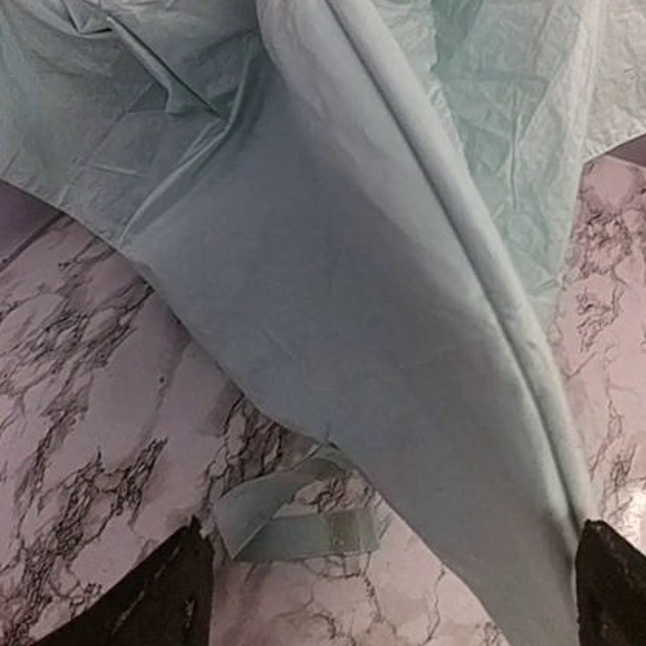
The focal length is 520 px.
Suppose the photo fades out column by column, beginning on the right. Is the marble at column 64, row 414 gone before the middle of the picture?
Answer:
no
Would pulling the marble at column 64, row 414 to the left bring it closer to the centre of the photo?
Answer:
no
